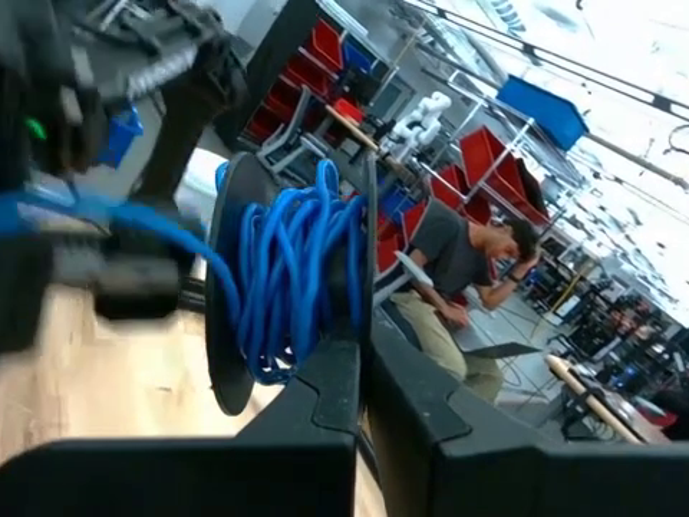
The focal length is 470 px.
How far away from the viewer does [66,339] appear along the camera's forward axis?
55.4 centimetres

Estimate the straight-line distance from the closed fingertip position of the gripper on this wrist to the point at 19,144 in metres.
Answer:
0.13

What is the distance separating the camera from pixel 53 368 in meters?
0.51

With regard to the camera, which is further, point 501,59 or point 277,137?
point 501,59

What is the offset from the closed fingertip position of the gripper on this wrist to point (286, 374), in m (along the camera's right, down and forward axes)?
(-0.019, 0.010, 0.009)

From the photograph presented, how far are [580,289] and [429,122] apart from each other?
2.51 meters

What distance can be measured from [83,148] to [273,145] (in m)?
3.60

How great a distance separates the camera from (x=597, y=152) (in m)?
4.63

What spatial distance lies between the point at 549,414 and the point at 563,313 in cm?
240.4

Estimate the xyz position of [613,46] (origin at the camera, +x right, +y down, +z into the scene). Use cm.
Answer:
(225.9, -178.4, 402.8)

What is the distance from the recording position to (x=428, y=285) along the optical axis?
88.21 inches

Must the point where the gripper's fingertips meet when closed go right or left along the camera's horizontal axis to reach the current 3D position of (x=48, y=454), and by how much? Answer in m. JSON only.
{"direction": "left", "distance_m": 0.026}

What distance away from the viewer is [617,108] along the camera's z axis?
13.554 ft

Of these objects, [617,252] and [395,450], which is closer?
[395,450]

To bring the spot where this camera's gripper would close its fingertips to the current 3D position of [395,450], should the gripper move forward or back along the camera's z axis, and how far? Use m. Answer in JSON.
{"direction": "back", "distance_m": 0.032}

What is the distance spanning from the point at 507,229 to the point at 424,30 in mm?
3296

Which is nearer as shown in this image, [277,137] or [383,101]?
[277,137]

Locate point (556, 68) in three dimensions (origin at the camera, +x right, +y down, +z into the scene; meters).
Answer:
(1.913, -1.728, 4.318)

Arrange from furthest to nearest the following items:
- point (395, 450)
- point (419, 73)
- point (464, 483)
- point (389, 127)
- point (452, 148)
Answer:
point (419, 73), point (389, 127), point (452, 148), point (395, 450), point (464, 483)

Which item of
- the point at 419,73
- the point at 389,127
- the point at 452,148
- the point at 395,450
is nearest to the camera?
the point at 395,450

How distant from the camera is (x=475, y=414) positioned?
66 millimetres

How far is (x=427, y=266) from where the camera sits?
8.120ft

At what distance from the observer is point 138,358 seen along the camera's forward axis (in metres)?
0.61

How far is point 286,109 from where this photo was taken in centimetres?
451.7

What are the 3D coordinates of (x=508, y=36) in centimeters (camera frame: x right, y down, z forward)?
(157.3, -213.6, 455.6)

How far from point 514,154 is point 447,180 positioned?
547 millimetres

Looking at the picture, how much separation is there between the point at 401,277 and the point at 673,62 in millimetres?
3145
